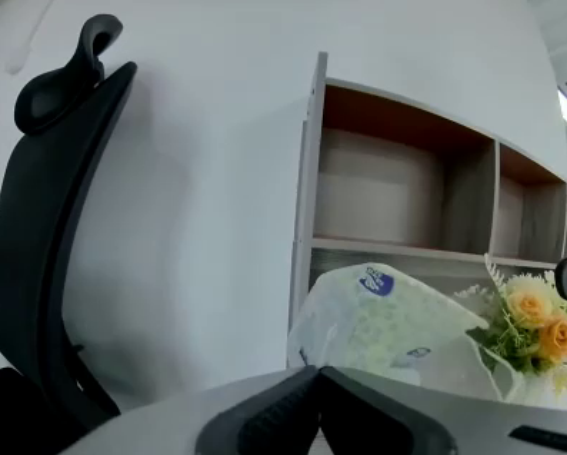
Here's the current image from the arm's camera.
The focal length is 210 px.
> How far away does point 182,269 sit from the point where this was shot? Reply in plain English.
The distance from the camera to point 182,269 comes out to 40.4 cm.
> Where along the depth axis is point 166,329, counting from the camera? Reply in plain English.
The camera sees point 166,329 at a depth of 40.9 cm.
> I'm checking: point 340,225 further than 60 cm from the camera? Return a boolean.
false
> Can you tell if point 296,123 is more than 30 cm away from the camera? Return a boolean.
true
> So is point 454,245 further from the camera than 20 cm, would you say? Return a boolean.
true
> Are the camera and point 172,228 less than 20 cm apart? Return a boolean.
false
